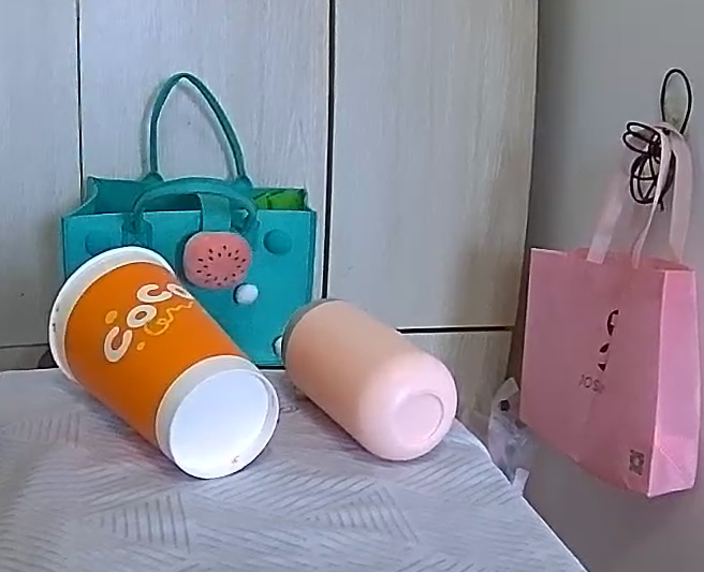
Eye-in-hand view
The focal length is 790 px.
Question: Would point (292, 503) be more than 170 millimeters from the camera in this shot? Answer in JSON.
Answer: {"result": true}

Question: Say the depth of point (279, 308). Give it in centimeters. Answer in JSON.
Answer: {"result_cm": 96.1}

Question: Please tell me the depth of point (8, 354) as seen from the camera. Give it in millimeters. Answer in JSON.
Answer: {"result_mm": 1037}

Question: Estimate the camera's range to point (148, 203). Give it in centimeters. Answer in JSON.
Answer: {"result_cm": 89.8}

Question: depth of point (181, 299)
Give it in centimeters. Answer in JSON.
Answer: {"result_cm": 40.8}

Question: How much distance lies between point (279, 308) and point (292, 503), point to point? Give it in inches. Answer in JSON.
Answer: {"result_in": 24.2}

